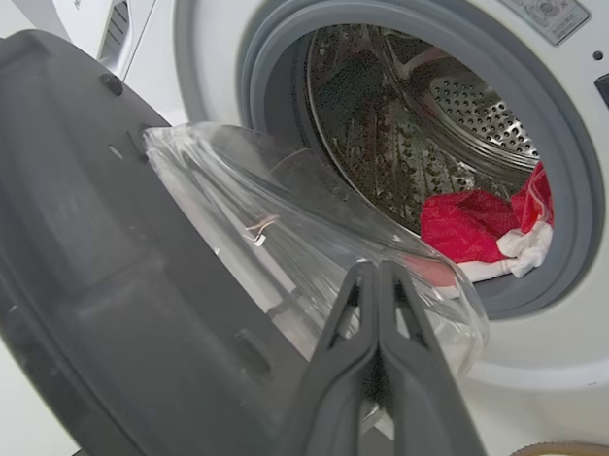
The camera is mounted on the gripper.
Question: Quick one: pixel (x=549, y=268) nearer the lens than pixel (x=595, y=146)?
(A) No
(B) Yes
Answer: (A) No

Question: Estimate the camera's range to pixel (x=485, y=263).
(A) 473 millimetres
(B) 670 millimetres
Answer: (A) 473 millimetres

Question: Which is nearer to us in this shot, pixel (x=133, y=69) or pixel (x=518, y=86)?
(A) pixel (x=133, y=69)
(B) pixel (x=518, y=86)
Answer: (B) pixel (x=518, y=86)

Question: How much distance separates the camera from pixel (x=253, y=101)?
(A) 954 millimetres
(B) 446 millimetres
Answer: (B) 446 millimetres

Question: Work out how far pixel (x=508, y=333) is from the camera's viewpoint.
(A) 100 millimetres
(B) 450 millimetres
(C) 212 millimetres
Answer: (B) 450 millimetres

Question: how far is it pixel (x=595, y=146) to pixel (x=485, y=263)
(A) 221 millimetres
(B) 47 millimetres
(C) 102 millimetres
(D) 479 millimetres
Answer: (A) 221 millimetres

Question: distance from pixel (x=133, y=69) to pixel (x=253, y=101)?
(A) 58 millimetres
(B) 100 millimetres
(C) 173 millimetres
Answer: (C) 173 millimetres

